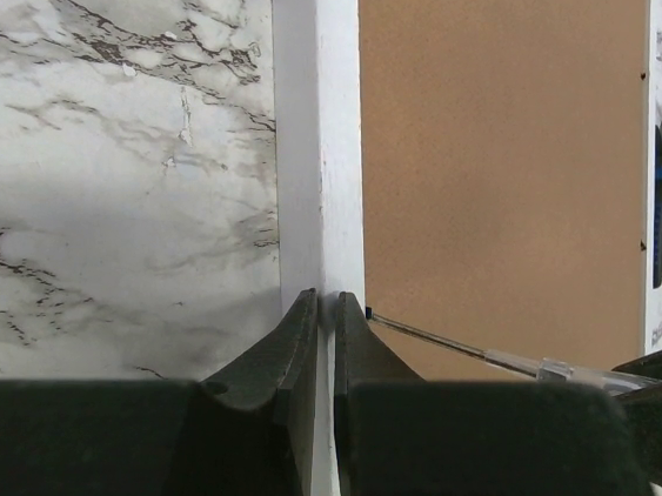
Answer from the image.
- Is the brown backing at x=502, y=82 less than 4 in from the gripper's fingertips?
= No
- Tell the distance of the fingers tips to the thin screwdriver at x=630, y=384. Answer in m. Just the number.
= 0.09
